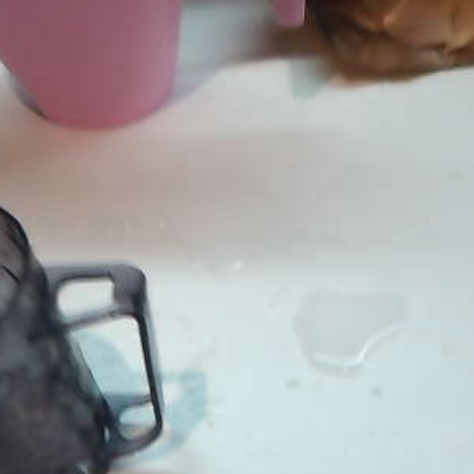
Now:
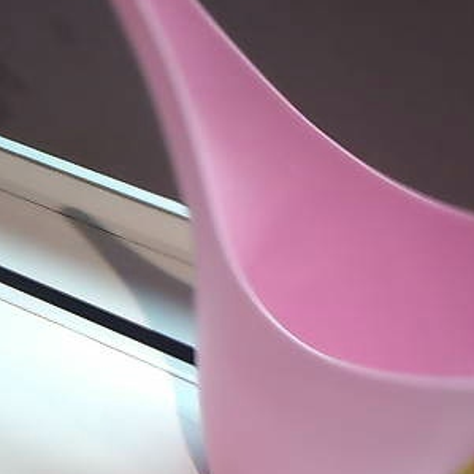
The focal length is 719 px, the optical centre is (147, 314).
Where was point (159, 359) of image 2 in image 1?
out of view
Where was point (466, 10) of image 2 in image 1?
out of view
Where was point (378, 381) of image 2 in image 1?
out of view
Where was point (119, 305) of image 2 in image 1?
out of view
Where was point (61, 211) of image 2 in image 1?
out of view
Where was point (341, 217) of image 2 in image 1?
out of view
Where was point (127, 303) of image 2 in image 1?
out of view
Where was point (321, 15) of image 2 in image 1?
out of view
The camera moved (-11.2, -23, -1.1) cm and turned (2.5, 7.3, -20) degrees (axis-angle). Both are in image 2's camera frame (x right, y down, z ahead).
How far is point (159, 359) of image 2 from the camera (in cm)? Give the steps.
Same point in image 1: out of view, so can't triangulate
Depth by eye ~ 50.0 cm
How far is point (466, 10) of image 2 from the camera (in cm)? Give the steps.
Same point in image 1: out of view, so can't triangulate
Depth by eye ~ 39.4 cm
